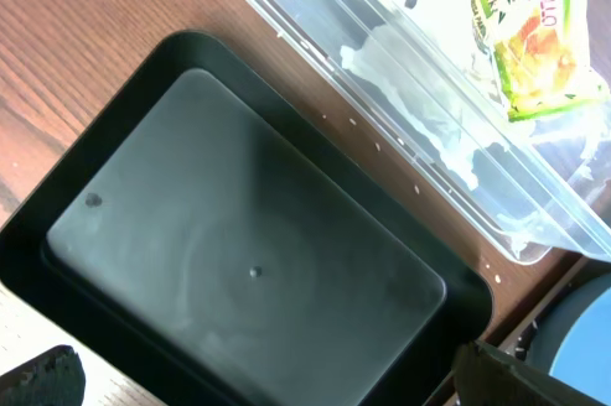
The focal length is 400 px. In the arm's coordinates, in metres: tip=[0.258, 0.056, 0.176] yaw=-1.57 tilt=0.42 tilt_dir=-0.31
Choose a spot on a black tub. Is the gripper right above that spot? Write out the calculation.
Black tub: pixel (239, 261)
Spot straight below the gripper: (227, 258)
Gap right in the picture: about 0.008 m
Gap up in the picture: about -0.002 m
Picture right, in the arm's axes = (cos(yaw), sin(yaw)) = (cos(-1.57), sin(-1.57)) = (0.001, -1.000)
Picture up, in the arm's axes = (-sin(yaw), cos(yaw)) = (1.000, 0.001)
Move = gap right * picture right + gap up * picture up = 0.008 * (0.001, -1.000) + (-0.002) * (1.000, 0.001) = (-0.002, -0.008) m
New position = tip + move = (0.258, 0.056) + (-0.002, -0.008) = (0.256, 0.048) m
Distance to move = sqrt((-0.002)^2 + (-0.008)^2) = 0.008 m
Lined up (within 0.02 m)? 0.008 < 0.02, so yes
